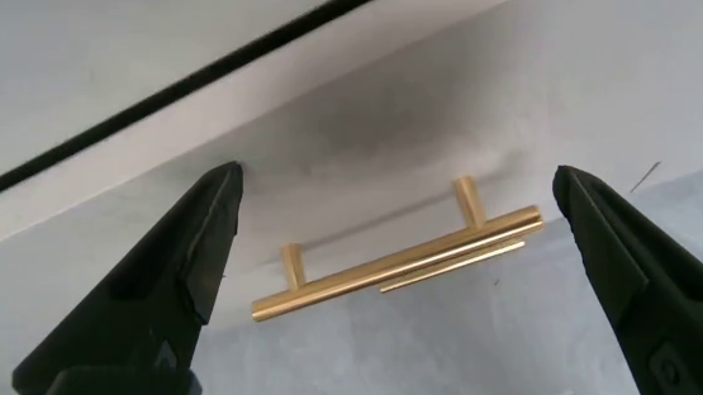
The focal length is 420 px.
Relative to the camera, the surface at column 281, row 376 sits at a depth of 70.1 centimeters.
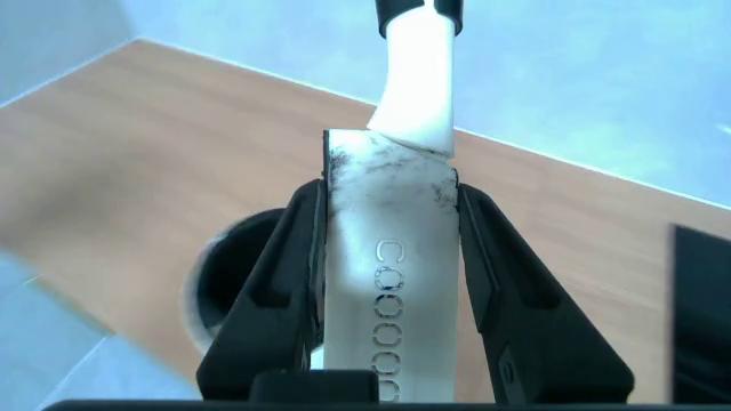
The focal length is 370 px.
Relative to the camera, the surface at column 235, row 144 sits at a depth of 77.2 centimeters.
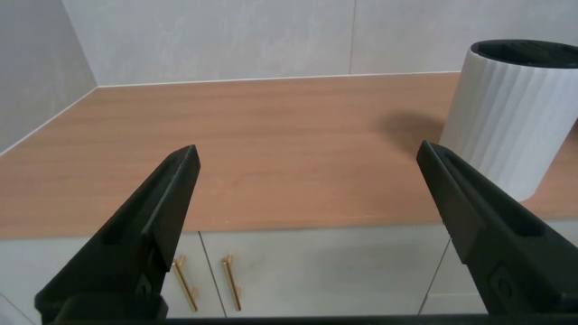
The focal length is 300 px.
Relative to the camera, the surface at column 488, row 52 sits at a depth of 39.8 centimeters.
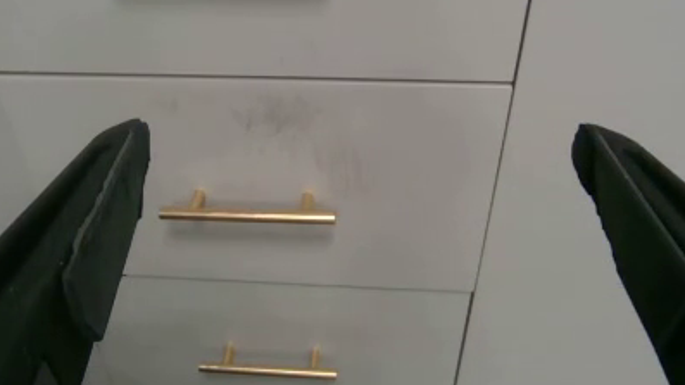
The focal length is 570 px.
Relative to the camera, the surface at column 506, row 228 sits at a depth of 51.1 centimeters.
